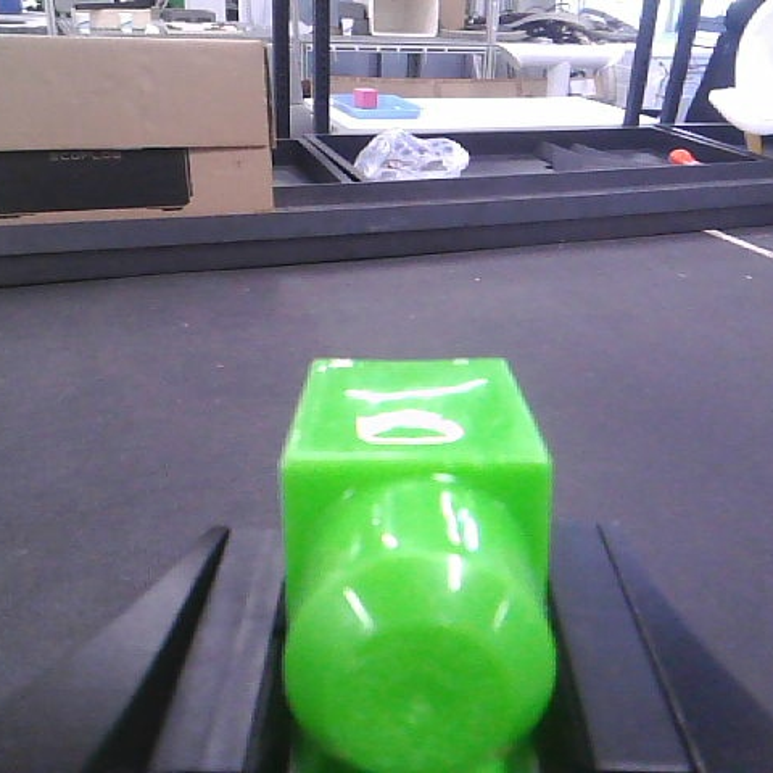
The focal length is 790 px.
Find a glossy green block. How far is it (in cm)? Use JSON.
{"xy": [419, 471], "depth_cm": 9.6}
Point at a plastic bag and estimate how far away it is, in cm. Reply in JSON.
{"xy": [396, 153], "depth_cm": 181.2}
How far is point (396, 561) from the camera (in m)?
0.086
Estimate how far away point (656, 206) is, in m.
1.230
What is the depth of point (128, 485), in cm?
62.4
